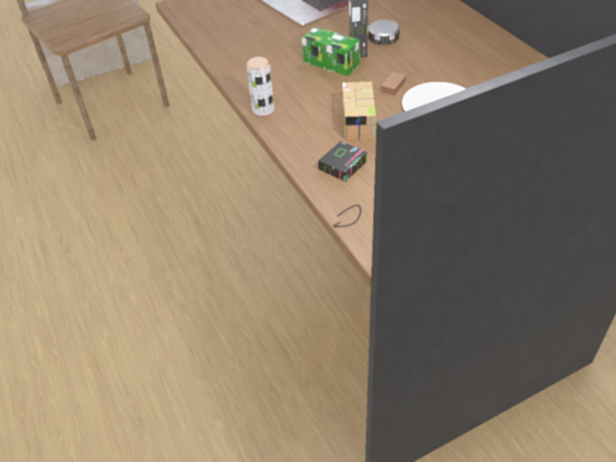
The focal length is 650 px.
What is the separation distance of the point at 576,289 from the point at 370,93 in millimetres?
695

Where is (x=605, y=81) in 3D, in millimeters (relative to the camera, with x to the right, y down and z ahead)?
(500, -252, 1094)

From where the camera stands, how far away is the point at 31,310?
2.28 metres

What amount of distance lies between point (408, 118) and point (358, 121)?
53.1 centimetres

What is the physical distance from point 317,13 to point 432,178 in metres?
1.02

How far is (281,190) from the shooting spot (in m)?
2.65

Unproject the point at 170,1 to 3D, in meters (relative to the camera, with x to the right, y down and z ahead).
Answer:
(-0.425, -0.708, 2.010)

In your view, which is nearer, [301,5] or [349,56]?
[349,56]

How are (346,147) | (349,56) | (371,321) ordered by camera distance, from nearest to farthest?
1. (371,321)
2. (346,147)
3. (349,56)

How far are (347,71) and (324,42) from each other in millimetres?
95

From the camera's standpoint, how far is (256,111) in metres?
1.56

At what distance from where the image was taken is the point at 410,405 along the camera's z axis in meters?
1.57

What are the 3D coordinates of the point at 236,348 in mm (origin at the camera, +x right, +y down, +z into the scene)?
(-232, 384, 2125)

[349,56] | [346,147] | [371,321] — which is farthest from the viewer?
[349,56]

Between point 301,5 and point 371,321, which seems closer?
point 371,321

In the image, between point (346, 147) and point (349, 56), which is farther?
point (349, 56)

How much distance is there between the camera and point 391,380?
143.6cm

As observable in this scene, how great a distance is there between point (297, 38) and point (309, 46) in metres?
0.15

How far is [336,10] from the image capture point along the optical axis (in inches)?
74.73

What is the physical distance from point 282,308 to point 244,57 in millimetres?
876

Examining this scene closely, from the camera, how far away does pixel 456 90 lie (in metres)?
1.58

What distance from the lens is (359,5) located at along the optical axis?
1625 millimetres

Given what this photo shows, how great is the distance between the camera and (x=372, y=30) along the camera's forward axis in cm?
175.8
